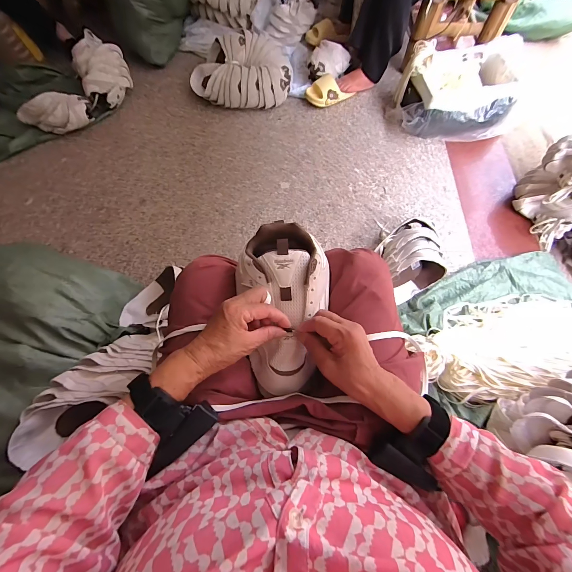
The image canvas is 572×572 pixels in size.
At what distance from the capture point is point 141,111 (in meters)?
1.249

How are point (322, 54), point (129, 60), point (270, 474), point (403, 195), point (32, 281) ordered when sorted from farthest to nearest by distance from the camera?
point (129, 60)
point (322, 54)
point (403, 195)
point (32, 281)
point (270, 474)

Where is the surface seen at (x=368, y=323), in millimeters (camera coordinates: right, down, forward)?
(113, 52, 387)

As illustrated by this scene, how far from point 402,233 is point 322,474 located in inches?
29.02

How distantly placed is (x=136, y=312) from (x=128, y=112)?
3.274 ft

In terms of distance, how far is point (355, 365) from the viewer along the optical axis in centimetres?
31.4

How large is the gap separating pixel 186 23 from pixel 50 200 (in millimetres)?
1186

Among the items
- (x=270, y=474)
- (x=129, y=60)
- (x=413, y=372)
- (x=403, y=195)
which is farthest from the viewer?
(x=129, y=60)

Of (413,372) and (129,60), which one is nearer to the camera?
(413,372)

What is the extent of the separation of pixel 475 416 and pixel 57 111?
1.766 m

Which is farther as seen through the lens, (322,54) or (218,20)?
(218,20)

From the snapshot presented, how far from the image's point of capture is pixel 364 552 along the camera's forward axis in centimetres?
20.4

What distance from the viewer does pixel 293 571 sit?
190 millimetres

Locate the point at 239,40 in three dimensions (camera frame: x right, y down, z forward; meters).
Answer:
(-0.197, -1.039, 1.185)

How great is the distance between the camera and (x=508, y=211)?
99.1 cm

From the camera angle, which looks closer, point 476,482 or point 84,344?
point 476,482

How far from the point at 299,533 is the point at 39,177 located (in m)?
1.469

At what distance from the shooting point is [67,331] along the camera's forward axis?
666mm

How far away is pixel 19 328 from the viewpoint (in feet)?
2.030

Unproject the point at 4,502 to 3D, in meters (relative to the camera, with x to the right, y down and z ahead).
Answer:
(-0.231, 0.178, 0.230)

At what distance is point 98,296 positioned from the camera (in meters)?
0.754

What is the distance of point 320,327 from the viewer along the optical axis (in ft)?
1.106

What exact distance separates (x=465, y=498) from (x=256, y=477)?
215mm
